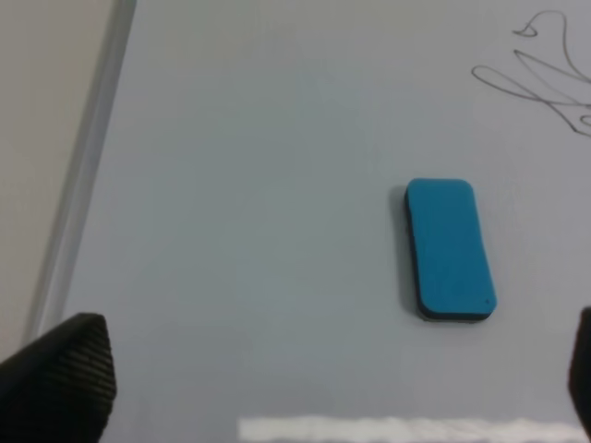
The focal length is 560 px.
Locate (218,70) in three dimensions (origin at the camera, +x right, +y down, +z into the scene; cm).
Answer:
(-7.4, -13.9, 50.4)

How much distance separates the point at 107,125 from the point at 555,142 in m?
0.383

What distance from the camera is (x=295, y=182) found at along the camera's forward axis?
450mm

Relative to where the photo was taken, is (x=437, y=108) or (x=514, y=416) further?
(x=437, y=108)

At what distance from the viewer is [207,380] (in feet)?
1.184

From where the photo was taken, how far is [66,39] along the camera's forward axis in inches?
19.64

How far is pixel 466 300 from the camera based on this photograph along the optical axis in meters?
0.388

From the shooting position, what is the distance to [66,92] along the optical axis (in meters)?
0.474

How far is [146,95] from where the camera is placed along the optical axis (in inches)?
19.03

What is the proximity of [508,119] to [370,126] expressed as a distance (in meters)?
0.126

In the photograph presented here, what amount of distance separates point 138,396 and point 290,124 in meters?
0.250

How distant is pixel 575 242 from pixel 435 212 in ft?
0.383

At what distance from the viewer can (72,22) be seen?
511 millimetres

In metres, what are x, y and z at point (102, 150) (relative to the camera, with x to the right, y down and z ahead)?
(-0.159, -0.060, 0.453)

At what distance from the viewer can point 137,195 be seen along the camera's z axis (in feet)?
1.416

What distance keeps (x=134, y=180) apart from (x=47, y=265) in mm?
89

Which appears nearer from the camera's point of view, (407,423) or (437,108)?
(407,423)

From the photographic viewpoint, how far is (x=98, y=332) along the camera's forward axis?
0.388 ft

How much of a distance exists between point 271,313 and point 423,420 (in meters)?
0.121

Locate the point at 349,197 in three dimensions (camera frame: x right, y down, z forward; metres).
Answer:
(0.039, -0.022, 0.447)
